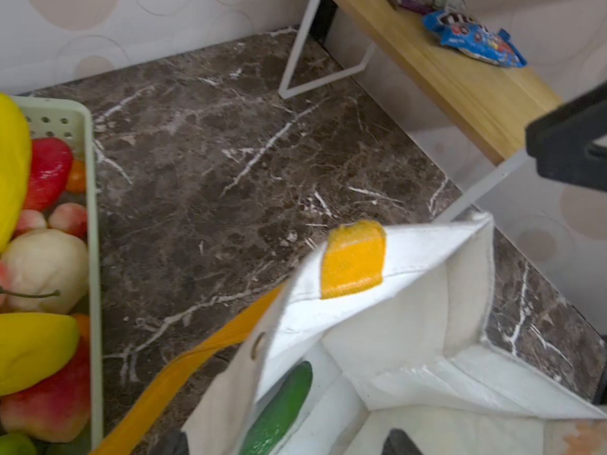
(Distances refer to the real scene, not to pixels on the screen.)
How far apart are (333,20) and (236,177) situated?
15.74 inches

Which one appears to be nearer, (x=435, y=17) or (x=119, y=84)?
(x=435, y=17)

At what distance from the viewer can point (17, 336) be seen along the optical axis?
203 mm

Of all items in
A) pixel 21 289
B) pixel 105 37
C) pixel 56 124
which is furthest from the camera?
pixel 105 37

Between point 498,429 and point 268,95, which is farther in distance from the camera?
point 268,95

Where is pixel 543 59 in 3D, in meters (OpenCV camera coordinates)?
(0.324, -0.212, 0.507)

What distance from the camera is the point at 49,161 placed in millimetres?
303

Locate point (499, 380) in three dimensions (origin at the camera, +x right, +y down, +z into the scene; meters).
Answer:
(0.100, 0.074, 0.181)

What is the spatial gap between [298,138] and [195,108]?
14.7cm

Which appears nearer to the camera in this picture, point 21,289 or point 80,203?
point 21,289

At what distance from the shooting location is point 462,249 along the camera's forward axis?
203mm

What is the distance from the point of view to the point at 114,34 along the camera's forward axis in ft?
1.475

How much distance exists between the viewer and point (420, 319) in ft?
0.715

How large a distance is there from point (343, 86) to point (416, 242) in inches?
18.96

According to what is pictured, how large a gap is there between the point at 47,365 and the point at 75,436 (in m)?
0.059

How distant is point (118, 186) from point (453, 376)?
0.363m

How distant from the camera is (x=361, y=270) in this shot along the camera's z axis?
0.599 feet

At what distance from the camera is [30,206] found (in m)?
0.301

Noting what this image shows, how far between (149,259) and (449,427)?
11.89 inches

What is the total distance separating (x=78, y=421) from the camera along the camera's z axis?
8.94 inches

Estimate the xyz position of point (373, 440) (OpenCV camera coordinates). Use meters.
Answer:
(0.063, 0.182, 0.312)

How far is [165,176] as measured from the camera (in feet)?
1.334

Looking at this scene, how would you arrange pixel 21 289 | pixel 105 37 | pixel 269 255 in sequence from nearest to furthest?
1. pixel 21 289
2. pixel 269 255
3. pixel 105 37
